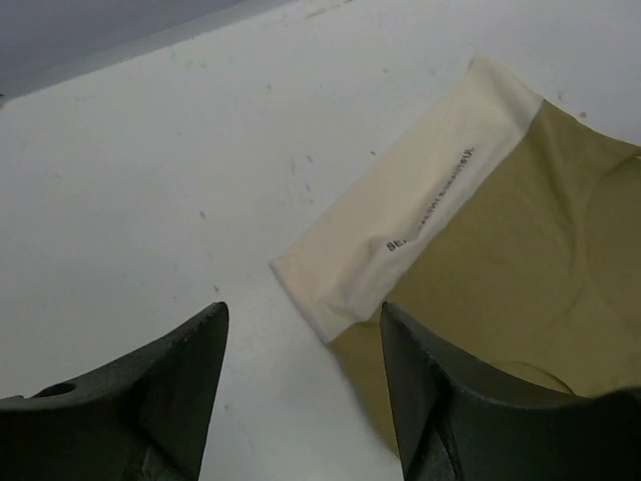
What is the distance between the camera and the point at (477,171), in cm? 34.0 cm.
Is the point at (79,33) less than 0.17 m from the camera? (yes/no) No.
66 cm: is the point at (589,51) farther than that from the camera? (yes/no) No.
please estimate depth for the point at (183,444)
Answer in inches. 3.9 in.
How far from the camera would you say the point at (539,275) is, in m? 0.324 m.
